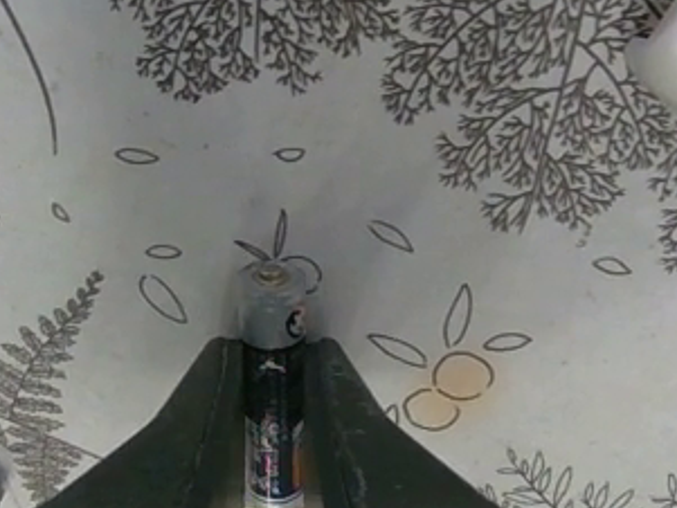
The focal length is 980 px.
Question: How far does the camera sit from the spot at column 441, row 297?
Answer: I'd estimate 14.8 centimetres.

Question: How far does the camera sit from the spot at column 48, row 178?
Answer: I'd estimate 13.6 centimetres.

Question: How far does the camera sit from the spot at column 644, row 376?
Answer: I'd estimate 15.6 centimetres.

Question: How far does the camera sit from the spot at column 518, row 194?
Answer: I'd estimate 14.0 centimetres.

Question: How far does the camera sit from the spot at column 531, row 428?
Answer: I'd estimate 16.0 centimetres.

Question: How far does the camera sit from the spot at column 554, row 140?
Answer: I'd estimate 13.6 centimetres.

